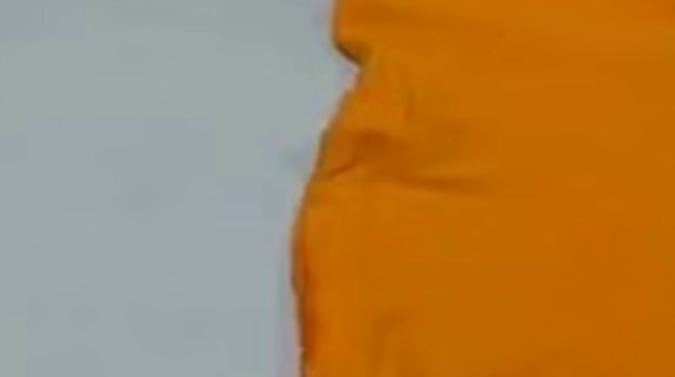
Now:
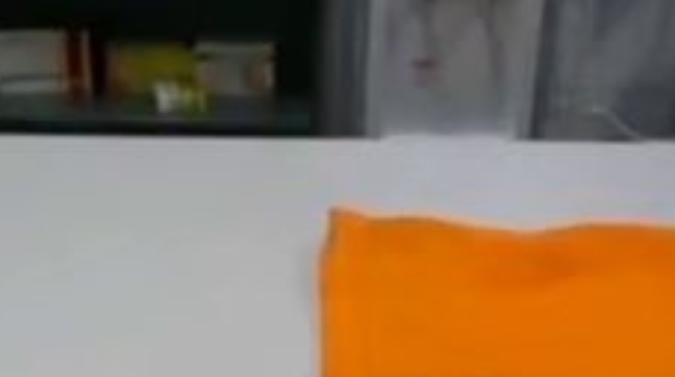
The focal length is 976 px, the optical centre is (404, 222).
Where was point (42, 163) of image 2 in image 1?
out of view
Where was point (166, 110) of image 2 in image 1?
out of view
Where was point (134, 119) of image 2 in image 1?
out of view
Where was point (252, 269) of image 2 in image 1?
out of view
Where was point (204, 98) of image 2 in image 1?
out of view
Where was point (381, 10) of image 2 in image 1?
out of view
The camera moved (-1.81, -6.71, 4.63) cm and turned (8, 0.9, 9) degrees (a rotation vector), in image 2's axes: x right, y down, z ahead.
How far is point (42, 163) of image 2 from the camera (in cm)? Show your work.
Same point in image 1: out of view, so can't triangulate
Estimated depth: about 57.6 cm
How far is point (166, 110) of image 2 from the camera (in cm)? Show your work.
Same point in image 1: out of view, so can't triangulate
Estimated depth: about 168.3 cm
